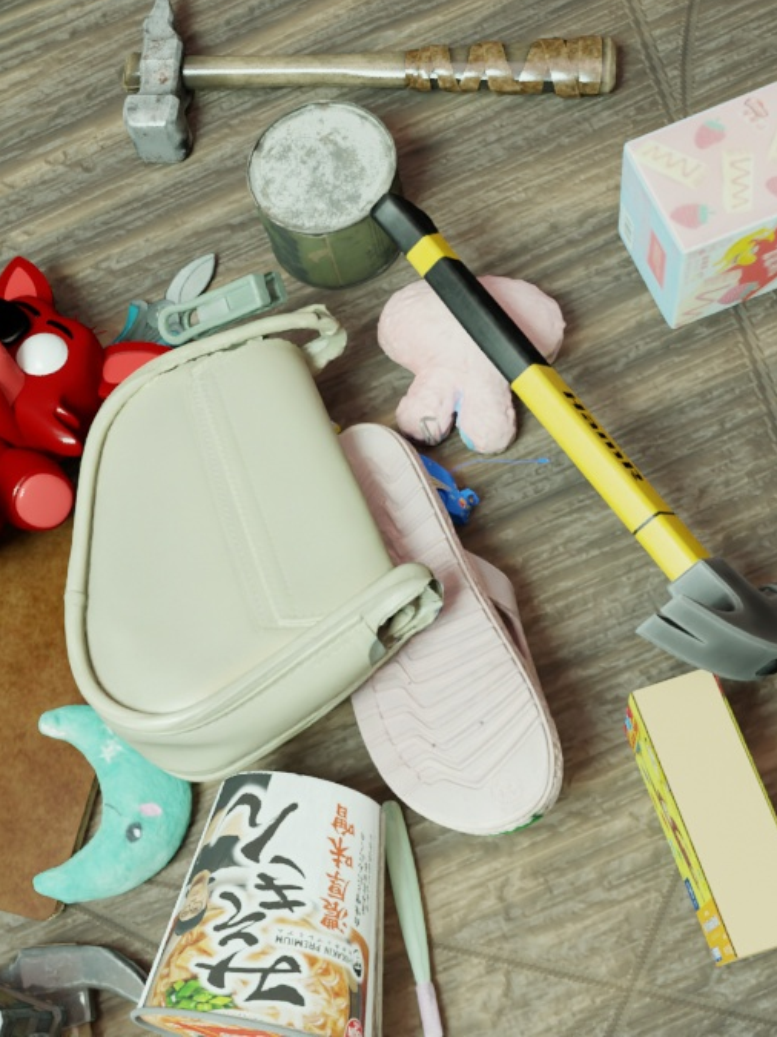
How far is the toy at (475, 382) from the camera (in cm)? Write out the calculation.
Edge pixels: (377, 337), (564, 337)
Actual span parallel to the image plane ≈ 10.9 cm
Span in pixels = 564 − 377 = 187 px
Focal length ≈ 1410 px
Distance = focal length × actual span / span in pixels = 1410 × 10.9 / 187 = 82.2 cm
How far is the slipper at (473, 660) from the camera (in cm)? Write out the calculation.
Edge pixels: (362, 424), (492, 835)
Actual span parallel to the image plane ≈ 23.0 cm
Span in pixels = √((492 − 362)² + (835 − 424)²) = 431 px
Distance = focal length × actual span / span in pixels = 1410 × 23.0 / 431 = 75.2 cm
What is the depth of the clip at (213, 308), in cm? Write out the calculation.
Edge pixels: (157, 331), (283, 285)
Actual span parallel to the image plane ≈ 7.3 cm
Span in pixels = √((283 − 157)² + (331 − 285)²) = 134 px
Distance = focal length × actual span / span in pixels = 1410 × 7.3 / 134 = 76.8 cm
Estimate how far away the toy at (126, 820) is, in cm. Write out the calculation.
Edge pixels: (87, 704), (87, 901)
Actual span parallel to the image plane ≈ 10.7 cm
Span in pixels = 901 − 704 = 197 px
Distance = focal length × actual span / span in pixels = 1410 × 10.7 / 197 = 76.6 cm
